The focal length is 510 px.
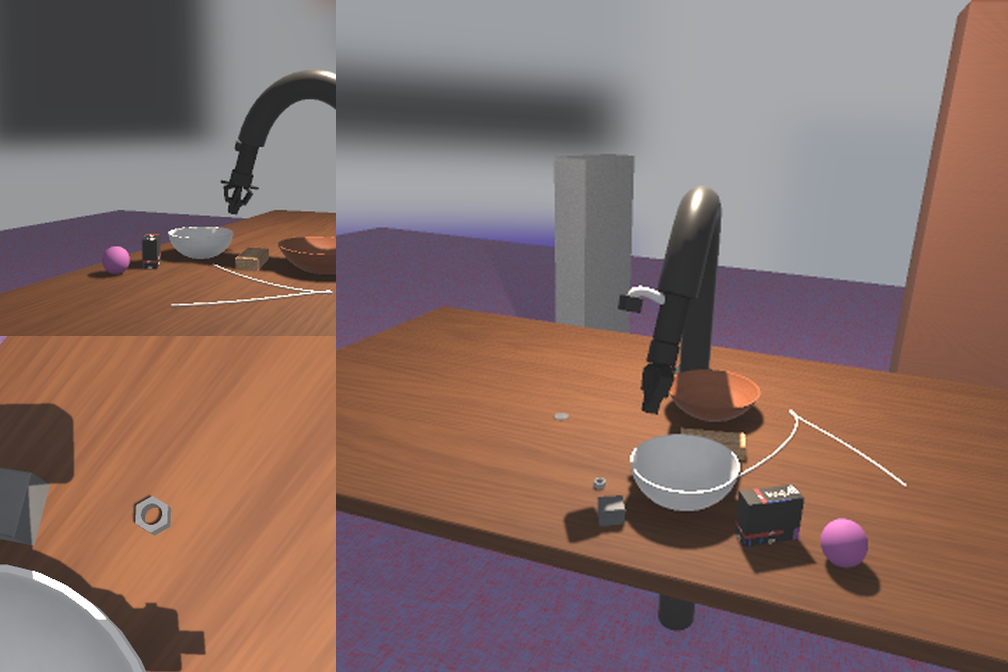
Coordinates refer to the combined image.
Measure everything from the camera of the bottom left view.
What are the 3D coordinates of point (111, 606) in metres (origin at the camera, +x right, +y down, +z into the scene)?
(-0.028, 0.051, 0.250)

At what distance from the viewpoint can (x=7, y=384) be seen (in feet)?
0.962

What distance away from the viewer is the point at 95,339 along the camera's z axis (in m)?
0.289

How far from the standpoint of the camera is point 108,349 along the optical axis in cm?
28.6

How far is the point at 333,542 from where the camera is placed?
23.7 cm

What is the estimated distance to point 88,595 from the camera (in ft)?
0.832

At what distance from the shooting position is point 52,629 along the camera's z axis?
0.239 meters

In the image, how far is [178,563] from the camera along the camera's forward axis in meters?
0.249

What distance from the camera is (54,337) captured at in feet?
0.967

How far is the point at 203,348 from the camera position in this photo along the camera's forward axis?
0.274m
